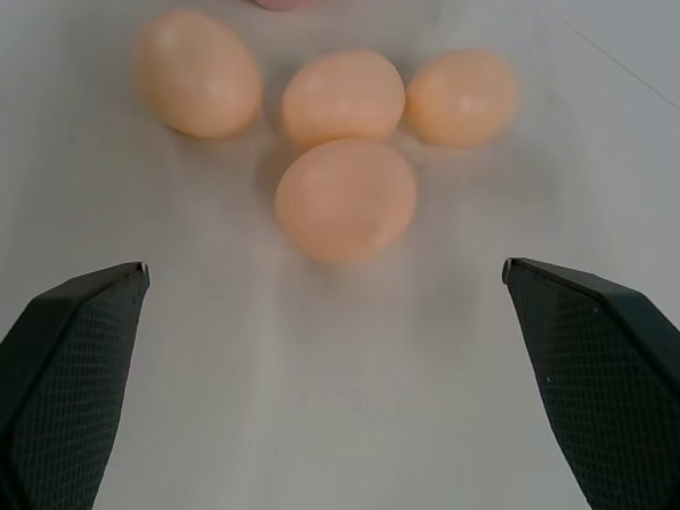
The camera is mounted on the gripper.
Please estimate how far point 98,373 lies from point 282,152. Answer in inches. Roughly is fine.
5in
the camera and point 275,20 less than 4in apart? Write 1 for yes and 0 for no.
0
Point 233,193 vs point 599,314, which is nearer the lens?
Point 599,314
I need to know: is point 98,373 over 1in from the camera? Write 1 for yes and 0 for no.
1
Which sits closer to the camera, point 25,505 or point 282,152, in this frame?
Point 25,505
Please tell me the depth of point 396,97 as seen from the camera. Answer in inches. Roughly is fine.
7in
